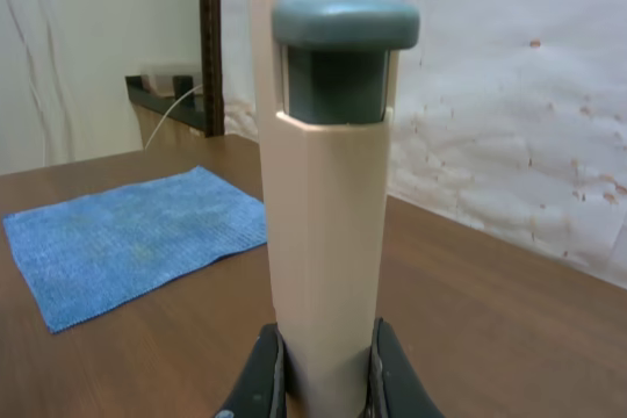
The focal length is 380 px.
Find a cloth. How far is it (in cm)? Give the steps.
Location: (106, 244)
Opposite edges: (25, 276), (238, 190)
Span in the image = √((238 − 25)² + (276 − 190)²) = 230 px
True span ≈ 30.5 cm
Depth = focal length × true span ÷ span in the image = 380 × 30.5 ÷ 230 = 50.4 cm
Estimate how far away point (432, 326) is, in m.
0.37
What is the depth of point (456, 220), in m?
0.57
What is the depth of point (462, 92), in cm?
51.9
